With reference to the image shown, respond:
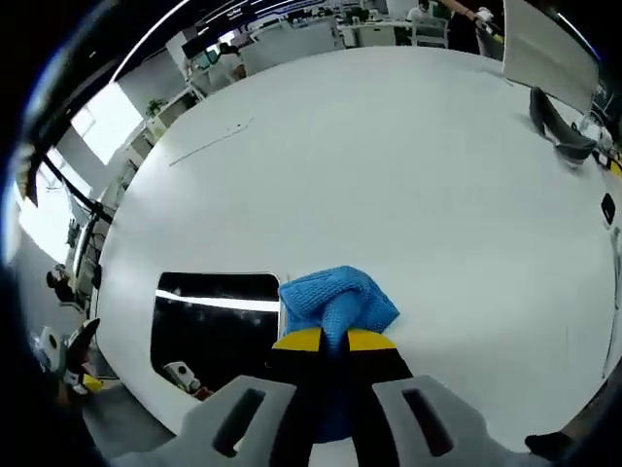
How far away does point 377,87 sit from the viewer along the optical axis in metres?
0.34

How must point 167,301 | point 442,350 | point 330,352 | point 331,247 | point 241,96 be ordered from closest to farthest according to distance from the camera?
point 330,352 → point 442,350 → point 331,247 → point 167,301 → point 241,96

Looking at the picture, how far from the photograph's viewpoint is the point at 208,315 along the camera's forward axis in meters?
0.19

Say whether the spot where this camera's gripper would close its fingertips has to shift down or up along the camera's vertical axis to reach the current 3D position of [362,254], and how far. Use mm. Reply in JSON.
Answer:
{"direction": "up", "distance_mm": 39}

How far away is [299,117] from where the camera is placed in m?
0.33

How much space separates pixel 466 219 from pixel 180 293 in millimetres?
352

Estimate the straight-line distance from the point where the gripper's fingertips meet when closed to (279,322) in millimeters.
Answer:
67

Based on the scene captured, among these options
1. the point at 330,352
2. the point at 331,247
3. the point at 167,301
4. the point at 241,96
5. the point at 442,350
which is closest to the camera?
the point at 330,352

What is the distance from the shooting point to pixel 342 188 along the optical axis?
0.742 ft

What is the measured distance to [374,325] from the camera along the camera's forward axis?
111mm

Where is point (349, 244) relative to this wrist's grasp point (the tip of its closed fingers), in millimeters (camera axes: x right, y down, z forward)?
(15, -47, 66)

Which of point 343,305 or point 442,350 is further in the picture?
point 442,350

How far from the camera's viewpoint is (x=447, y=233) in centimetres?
17.3

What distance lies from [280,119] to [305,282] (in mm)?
358

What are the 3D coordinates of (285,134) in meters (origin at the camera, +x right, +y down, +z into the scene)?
(-0.062, -0.172, 0.313)

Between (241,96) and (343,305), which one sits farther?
(241,96)

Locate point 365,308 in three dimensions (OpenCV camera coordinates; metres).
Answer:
(0.025, 0.041, 0.109)

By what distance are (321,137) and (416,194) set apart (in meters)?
0.17

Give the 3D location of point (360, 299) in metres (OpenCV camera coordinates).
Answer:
(0.021, 0.034, 0.107)

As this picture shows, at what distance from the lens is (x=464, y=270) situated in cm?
15.3

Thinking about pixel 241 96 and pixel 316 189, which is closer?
pixel 316 189

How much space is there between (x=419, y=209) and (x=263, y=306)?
0.18m

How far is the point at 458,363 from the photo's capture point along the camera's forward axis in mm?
119

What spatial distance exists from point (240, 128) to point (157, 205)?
0.26 m

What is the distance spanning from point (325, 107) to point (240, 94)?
438 millimetres

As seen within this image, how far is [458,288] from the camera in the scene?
14.8cm

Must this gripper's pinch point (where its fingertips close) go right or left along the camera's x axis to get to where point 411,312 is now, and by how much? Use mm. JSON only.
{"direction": "right", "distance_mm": 64}
